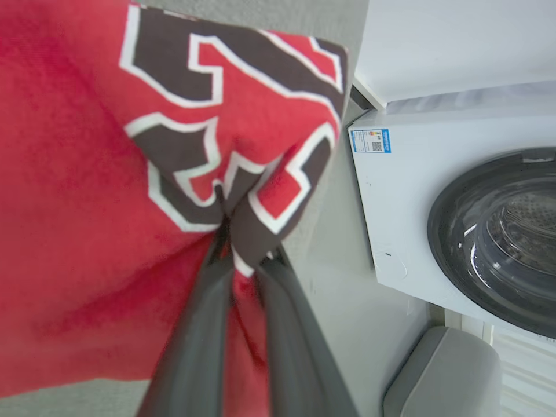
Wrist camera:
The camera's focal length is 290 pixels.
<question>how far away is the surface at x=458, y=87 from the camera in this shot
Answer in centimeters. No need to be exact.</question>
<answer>Roughly 71 centimeters from the viewpoint.</answer>
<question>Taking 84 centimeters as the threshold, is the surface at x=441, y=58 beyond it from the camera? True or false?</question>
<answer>false</answer>
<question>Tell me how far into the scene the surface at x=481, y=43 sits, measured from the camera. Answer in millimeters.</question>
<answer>Somewhere near 580 millimeters.</answer>
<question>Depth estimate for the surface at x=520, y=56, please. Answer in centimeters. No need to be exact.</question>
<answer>Around 59 centimeters.</answer>
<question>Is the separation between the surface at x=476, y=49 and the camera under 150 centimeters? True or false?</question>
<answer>true</answer>
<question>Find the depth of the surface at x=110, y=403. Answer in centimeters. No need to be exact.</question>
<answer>Approximately 15 centimeters.</answer>
